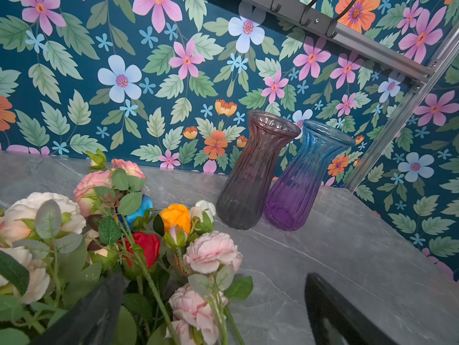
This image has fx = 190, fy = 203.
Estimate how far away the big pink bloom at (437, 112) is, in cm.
57.0
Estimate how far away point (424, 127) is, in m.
0.599
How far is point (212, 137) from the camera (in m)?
0.544
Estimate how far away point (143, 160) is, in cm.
52.4
